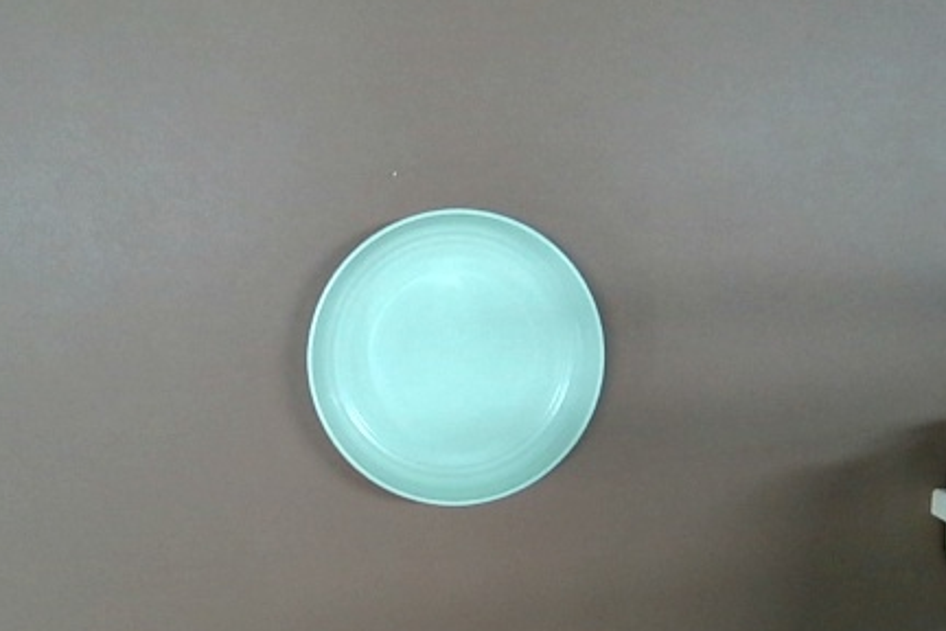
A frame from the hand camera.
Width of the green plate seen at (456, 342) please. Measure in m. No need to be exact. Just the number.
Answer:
0.18
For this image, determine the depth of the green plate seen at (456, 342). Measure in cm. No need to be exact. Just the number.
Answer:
55
